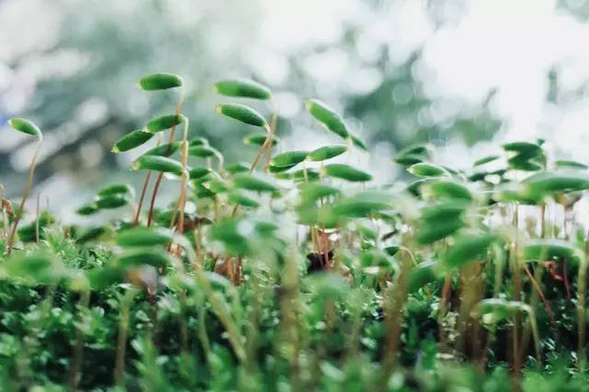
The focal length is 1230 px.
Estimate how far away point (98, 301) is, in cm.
8.3
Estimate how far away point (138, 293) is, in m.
0.084
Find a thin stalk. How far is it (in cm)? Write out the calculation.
Location: (516, 297)
Edges: (516, 204), (516, 377)
Size in the image = 377 - 204 = 173 px
Actual size: about 1.1 cm
Distance = focal length * actual size / size in the image = 1230 * 1.1 / 173 = 7.8 cm
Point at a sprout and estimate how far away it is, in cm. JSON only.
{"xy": [242, 88], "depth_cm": 8.0}
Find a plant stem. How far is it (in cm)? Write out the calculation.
Location: (167, 154)
Edges: (147, 226), (183, 85)
Size in the image = sqrt((183 - 147)^2 + (226 - 85)^2) = 146 px
Actual size: about 1.1 cm
Distance = focal length * actual size / size in the image = 1230 * 1.1 / 146 = 9.3 cm
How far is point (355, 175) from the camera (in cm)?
7.8
